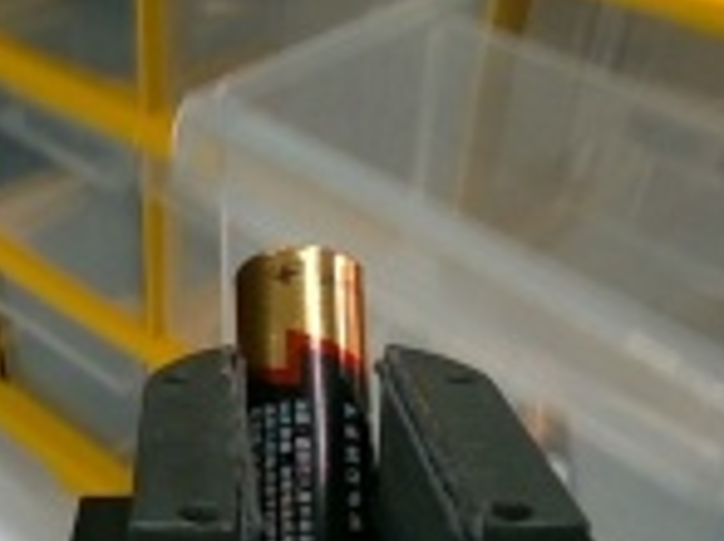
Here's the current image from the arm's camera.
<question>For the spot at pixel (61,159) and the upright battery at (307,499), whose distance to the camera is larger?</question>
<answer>The spot at pixel (61,159).</answer>
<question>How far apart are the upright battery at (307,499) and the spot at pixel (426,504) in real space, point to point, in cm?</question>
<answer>1.8 cm.</answer>
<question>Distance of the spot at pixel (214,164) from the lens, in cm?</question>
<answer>19.7 cm.</answer>
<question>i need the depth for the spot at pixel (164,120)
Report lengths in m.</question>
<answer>0.358 m.</answer>
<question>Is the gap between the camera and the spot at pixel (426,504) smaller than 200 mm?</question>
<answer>Yes.</answer>
